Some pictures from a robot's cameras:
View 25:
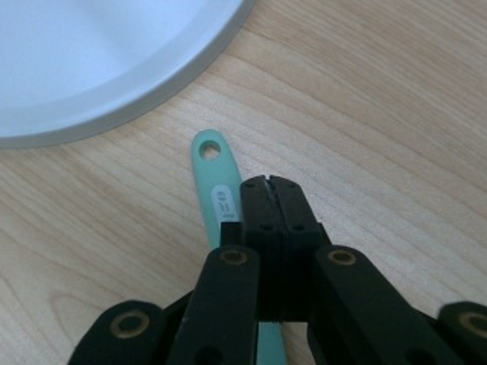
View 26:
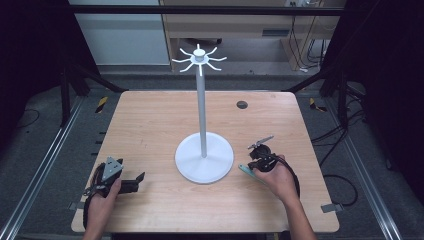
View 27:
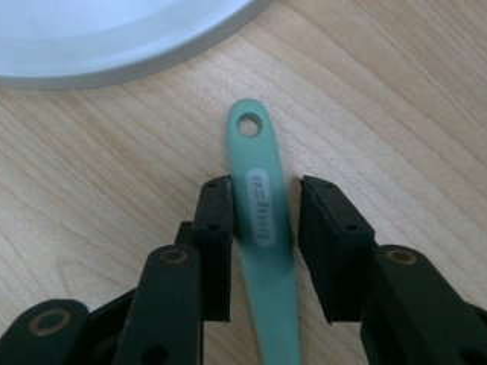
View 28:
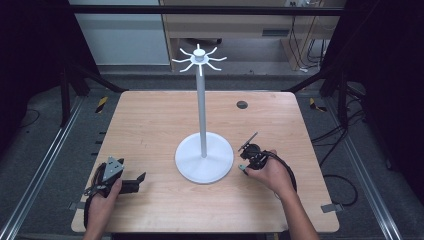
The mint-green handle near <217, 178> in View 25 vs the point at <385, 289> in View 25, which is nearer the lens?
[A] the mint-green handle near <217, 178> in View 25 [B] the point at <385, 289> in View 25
B
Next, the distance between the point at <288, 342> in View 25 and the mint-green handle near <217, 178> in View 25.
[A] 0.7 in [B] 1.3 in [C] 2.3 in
C
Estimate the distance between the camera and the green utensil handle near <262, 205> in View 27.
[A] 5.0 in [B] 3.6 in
B
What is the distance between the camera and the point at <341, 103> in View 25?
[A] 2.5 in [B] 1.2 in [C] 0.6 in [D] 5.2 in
D
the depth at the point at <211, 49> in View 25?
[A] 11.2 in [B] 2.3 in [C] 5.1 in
C
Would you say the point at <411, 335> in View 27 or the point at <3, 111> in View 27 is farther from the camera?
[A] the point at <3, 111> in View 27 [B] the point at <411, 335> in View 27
A
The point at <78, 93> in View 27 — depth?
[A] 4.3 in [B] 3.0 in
A
